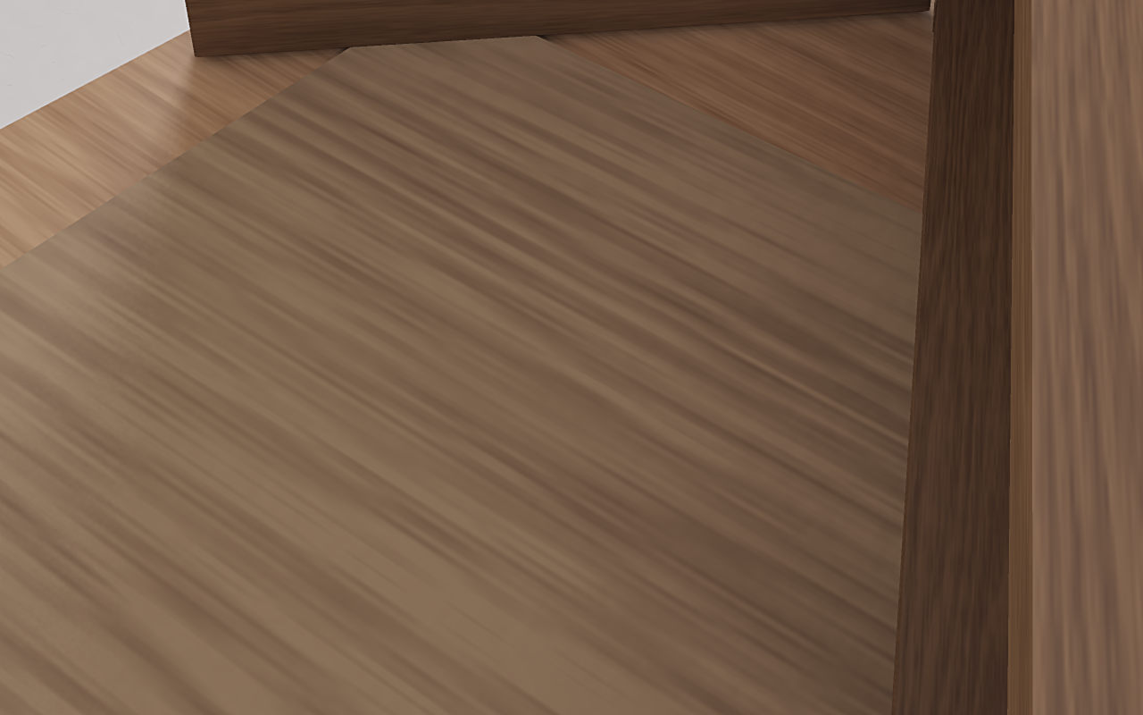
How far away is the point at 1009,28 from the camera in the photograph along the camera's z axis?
60.7 cm

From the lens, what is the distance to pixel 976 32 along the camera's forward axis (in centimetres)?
60.6

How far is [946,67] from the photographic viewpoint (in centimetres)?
59.2

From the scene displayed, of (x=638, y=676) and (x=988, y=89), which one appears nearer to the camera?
(x=638, y=676)

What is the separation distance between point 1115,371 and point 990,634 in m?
0.231

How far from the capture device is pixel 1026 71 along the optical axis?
26.1cm

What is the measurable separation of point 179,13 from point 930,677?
149.0 centimetres

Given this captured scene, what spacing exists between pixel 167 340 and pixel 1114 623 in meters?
0.381

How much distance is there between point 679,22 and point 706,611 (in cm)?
24.6

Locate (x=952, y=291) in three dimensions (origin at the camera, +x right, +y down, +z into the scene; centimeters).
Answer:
(10.2, -1.8, 51.6)

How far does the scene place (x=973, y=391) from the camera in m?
0.489

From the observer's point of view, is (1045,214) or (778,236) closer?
(1045,214)

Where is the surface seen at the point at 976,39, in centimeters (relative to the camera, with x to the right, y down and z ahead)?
(12.7, -9.9, 60.3)

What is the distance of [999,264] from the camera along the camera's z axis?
52.5 cm

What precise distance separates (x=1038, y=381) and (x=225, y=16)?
45.2cm

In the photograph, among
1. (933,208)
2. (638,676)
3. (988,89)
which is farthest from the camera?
(988,89)

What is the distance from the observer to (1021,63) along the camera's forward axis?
10.69 inches

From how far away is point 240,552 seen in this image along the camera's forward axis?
0.472 meters

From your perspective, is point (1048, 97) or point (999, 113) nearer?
point (1048, 97)

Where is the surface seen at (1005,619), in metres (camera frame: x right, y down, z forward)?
(0.098, 0.059, 0.435)

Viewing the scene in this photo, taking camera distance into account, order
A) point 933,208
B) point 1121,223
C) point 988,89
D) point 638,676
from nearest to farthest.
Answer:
1. point 1121,223
2. point 638,676
3. point 933,208
4. point 988,89

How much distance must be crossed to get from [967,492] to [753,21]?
0.748ft

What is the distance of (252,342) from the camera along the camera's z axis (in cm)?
52.8
